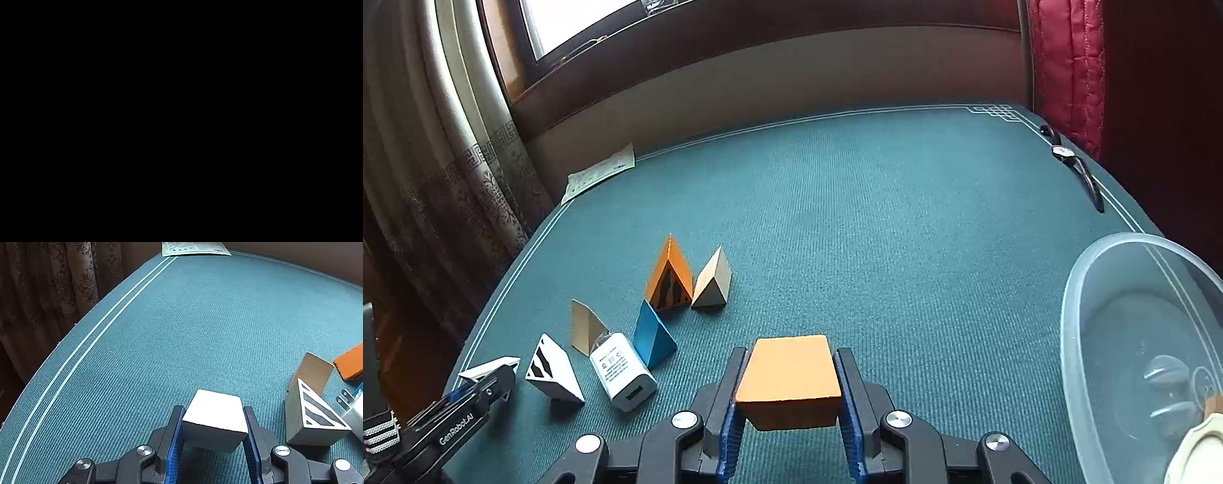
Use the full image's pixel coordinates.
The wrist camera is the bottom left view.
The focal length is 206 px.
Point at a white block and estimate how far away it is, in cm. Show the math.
Pixel: (215, 418)
Endpoints: (183, 415), (247, 428)
Span in the image = √((247 − 183)² + (428 − 415)²) = 65 px
Real span ≈ 3.1 cm
Depth = focal length × real span ÷ span in the image = 206 × 3.1 ÷ 65 = 9.8 cm
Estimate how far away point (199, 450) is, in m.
0.13
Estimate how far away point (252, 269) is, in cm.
35.8
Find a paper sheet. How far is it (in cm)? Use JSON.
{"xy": [193, 247], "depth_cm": 40.6}
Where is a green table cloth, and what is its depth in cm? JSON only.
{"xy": [195, 318], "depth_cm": 23.0}
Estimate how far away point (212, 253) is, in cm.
39.3
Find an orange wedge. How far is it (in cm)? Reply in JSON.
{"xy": [360, 358], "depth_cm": 17.7}
